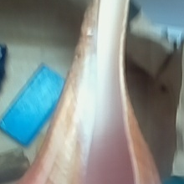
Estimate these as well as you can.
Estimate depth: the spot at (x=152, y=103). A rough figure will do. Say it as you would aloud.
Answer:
Two hundred thirty-four millimetres
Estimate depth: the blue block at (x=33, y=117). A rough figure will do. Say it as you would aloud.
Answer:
Two hundred ten millimetres
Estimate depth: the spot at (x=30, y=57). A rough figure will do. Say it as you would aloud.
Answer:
Two hundred twenty-four millimetres
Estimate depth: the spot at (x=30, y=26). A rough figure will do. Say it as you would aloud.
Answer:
Two hundred eighteen millimetres
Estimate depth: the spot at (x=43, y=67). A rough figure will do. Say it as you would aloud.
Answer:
Two hundred twenty-two millimetres
